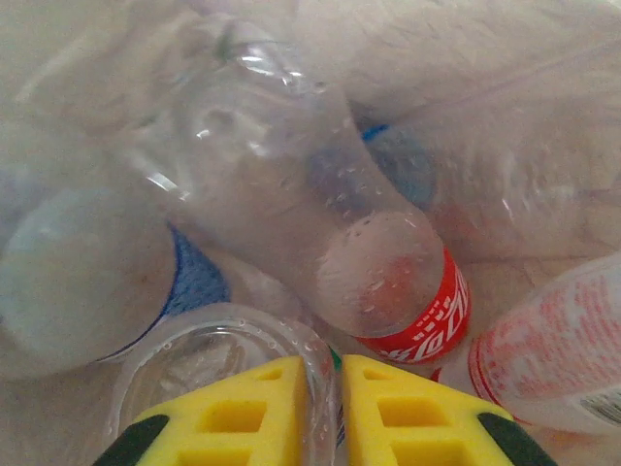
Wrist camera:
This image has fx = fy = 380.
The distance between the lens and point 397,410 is 7 cm.
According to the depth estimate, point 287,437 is 6 cm from the camera.
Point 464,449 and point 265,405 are 3 cm apart.
